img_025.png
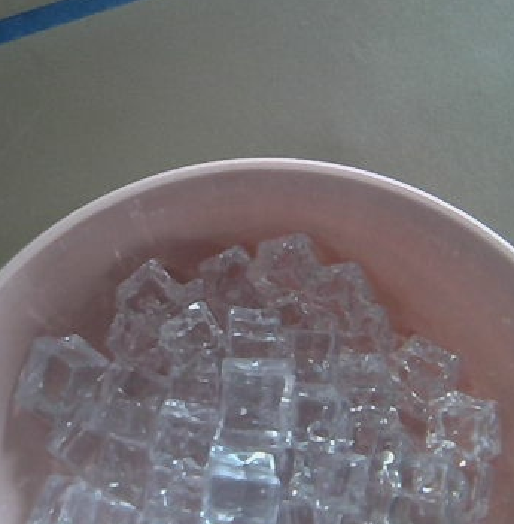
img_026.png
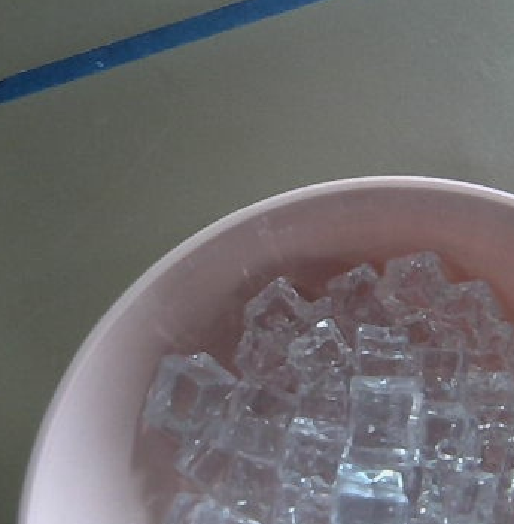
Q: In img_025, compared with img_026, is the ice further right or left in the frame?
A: left
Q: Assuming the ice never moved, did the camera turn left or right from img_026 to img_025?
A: right
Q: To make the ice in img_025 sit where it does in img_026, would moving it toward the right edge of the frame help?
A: yes
